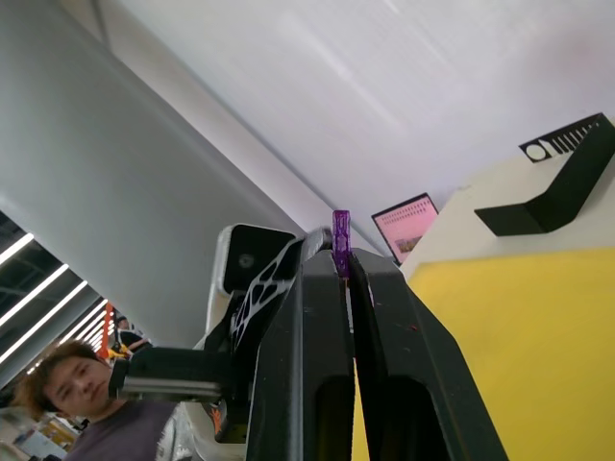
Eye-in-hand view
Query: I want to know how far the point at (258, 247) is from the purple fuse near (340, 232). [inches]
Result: Roughly 4.5 inches in a straight line.
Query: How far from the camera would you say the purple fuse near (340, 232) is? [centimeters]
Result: The depth is 9.9 centimeters.
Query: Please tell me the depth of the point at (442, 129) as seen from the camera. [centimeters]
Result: About 86.5 centimeters.
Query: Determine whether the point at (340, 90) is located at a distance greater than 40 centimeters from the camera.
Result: yes
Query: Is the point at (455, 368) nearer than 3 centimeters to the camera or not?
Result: no
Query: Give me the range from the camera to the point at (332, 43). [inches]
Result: Looks like 34.9 inches.
